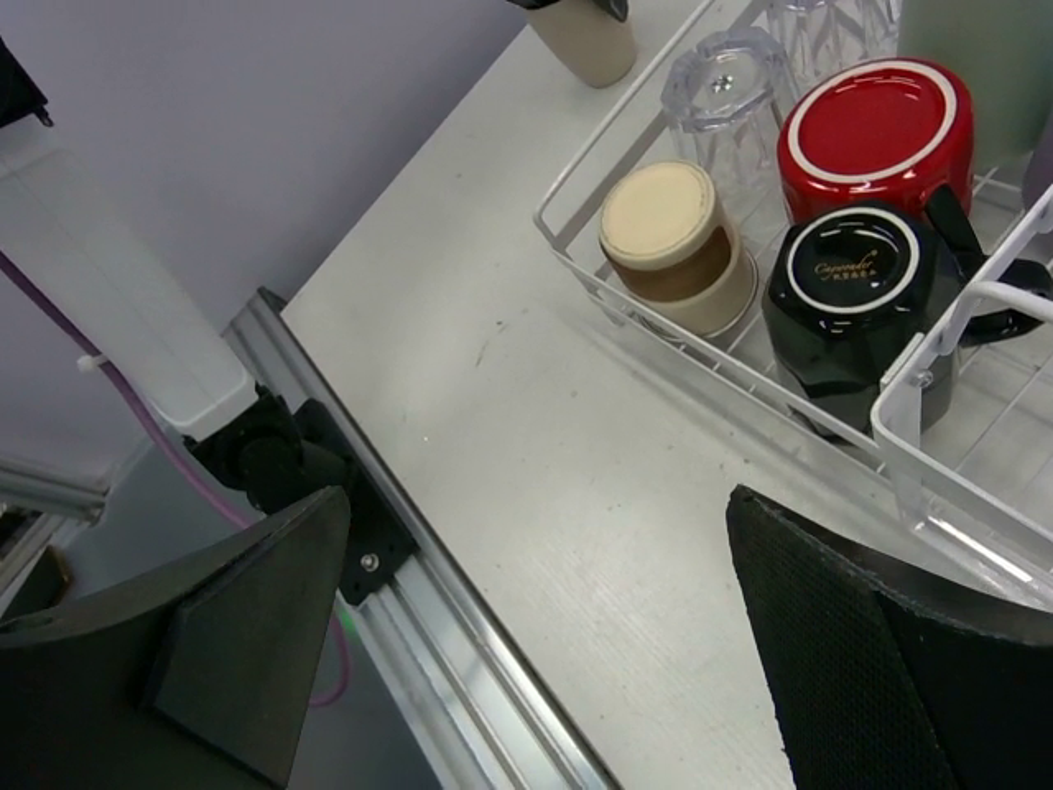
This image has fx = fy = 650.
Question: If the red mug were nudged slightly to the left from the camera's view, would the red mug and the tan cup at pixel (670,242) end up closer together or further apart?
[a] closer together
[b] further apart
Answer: [a] closer together

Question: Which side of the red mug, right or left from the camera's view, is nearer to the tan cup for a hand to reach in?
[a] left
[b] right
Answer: [a] left

